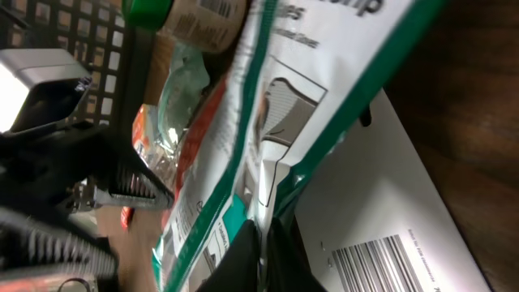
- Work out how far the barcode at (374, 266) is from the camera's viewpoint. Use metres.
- 0.115m
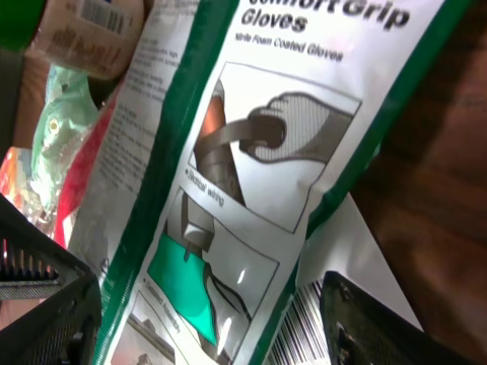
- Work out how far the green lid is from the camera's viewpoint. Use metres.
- 0.168m
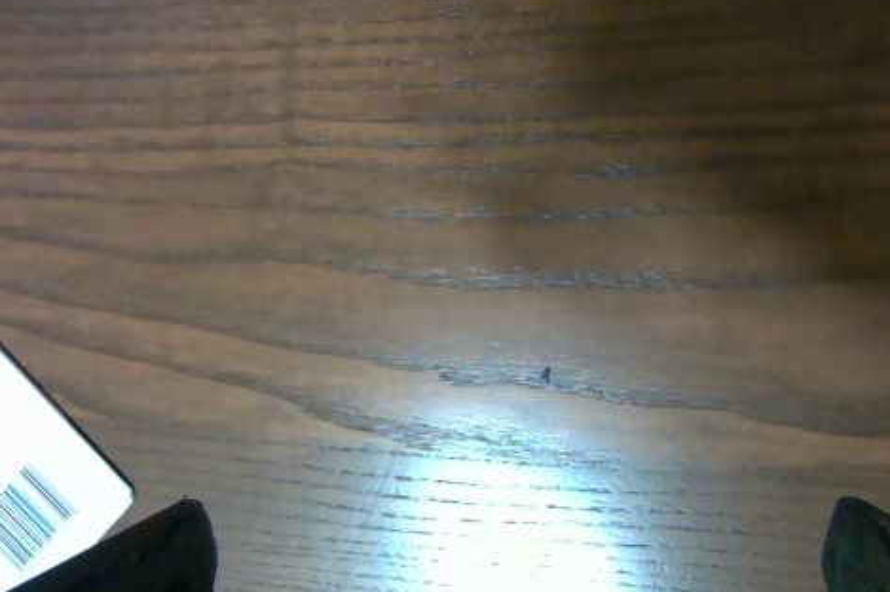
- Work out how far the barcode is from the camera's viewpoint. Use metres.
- 0.203m
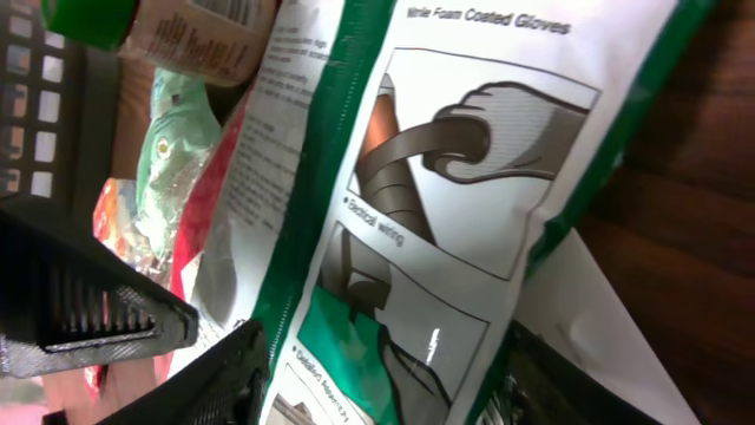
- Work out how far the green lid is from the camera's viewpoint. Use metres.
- 0.148m
